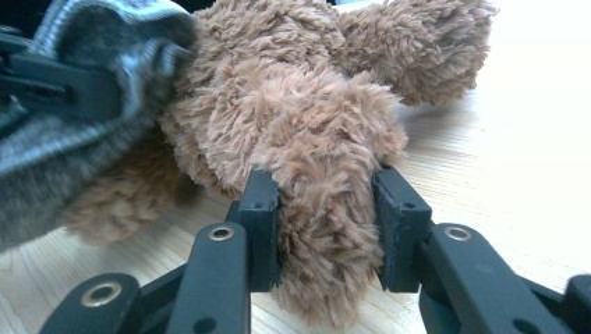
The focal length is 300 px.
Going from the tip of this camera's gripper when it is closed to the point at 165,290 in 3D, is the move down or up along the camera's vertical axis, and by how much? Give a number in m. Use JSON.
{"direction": "down", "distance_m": 0.019}

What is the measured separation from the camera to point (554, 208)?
14.3cm

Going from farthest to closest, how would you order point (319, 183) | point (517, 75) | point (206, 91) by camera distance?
point (517, 75)
point (206, 91)
point (319, 183)

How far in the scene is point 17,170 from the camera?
0.139 metres

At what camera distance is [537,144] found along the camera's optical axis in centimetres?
17.2

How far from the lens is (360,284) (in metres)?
0.083

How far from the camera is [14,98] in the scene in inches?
5.34

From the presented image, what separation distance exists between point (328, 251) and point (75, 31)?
138 mm

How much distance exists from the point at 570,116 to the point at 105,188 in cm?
27.3

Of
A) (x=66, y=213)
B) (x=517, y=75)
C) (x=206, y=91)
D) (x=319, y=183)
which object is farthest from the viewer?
(x=517, y=75)

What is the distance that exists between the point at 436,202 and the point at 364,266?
0.104 meters

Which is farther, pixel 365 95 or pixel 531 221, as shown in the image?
pixel 531 221

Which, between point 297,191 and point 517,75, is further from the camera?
point 517,75

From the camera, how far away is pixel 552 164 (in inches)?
6.27

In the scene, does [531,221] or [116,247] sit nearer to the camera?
[531,221]

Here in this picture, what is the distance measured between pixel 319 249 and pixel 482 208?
0.116 m

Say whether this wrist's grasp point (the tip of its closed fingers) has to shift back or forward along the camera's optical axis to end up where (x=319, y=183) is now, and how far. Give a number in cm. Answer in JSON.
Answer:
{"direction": "back", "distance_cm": 2.9}

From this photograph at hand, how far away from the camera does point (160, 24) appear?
0.141m

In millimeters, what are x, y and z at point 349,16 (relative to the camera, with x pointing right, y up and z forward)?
(32, 89, 178)

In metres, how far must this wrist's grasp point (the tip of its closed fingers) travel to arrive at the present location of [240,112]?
0.040

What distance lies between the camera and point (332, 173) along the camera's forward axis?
85 mm

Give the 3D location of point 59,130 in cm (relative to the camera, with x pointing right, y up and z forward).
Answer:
(-11.1, 1.7, 14.2)

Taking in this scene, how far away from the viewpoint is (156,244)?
0.722 ft

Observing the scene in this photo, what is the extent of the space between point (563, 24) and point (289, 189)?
0.298 metres

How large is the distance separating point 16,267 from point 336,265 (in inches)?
12.24

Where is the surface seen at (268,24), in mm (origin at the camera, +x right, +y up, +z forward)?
(-12, 67, 142)

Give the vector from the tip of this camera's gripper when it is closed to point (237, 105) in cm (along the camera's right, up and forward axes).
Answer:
(-3.1, 3.0, 0.5)
